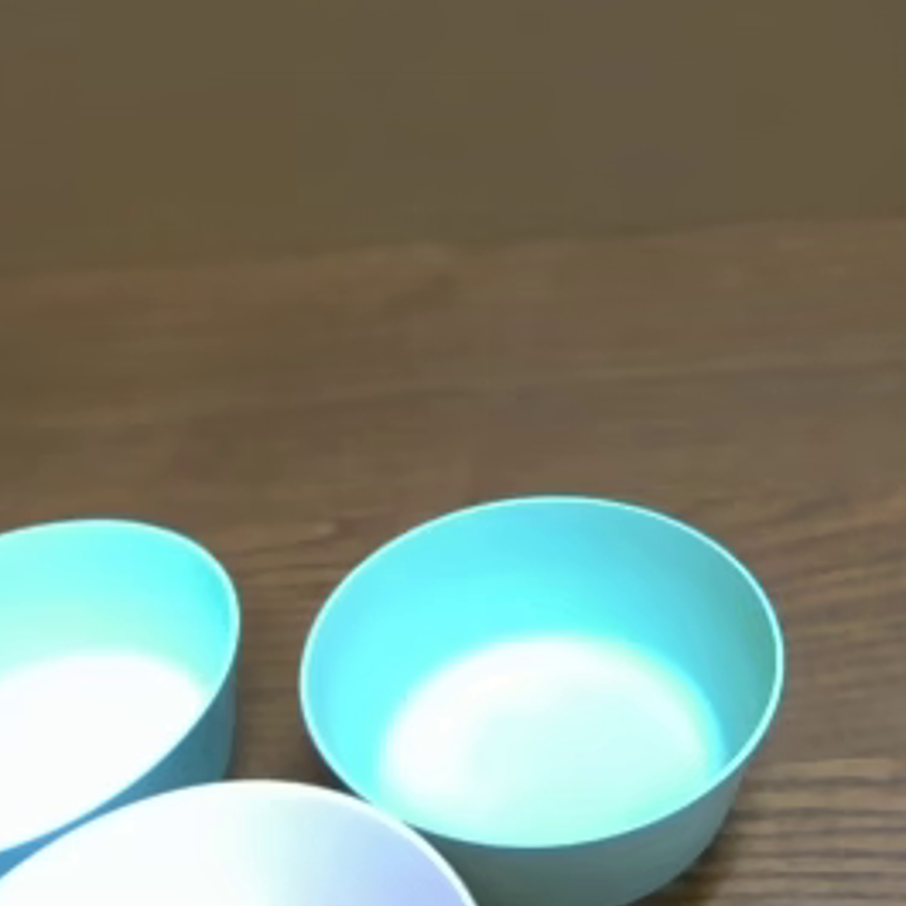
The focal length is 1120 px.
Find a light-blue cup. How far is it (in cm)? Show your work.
Pixel: (541, 654)
Endpoints: (398, 542), (717, 831)
Apparent size = sqrt((717 - 398)**2 + (831 - 542)**2) = 430 px
Real size ~ 11.6 cm
Distance from the camera = focal length * real size / apparent size = 1120 * 11.6 / 430 = 30.2 cm
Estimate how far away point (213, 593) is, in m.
0.305
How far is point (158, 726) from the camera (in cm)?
32.3
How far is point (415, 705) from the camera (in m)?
0.315
